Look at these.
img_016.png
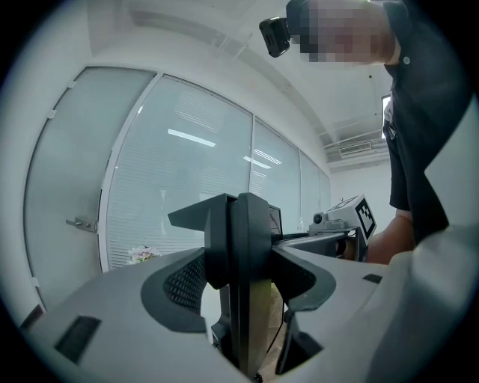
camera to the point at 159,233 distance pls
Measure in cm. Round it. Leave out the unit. 64
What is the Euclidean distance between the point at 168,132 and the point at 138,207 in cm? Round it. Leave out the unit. 58
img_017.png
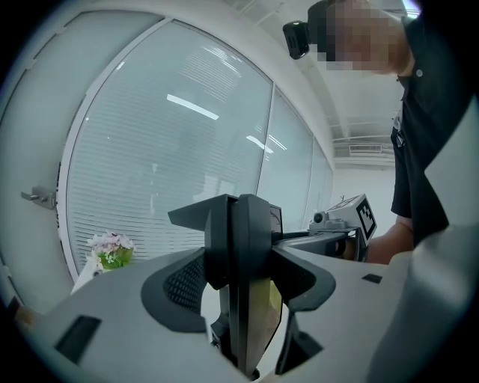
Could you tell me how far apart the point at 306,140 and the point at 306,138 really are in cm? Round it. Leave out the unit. 3
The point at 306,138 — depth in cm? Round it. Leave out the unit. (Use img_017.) 133
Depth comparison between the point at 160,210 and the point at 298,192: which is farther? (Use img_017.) point at 298,192
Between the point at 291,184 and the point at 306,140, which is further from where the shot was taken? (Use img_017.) point at 306,140
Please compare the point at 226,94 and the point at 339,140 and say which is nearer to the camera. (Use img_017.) point at 226,94
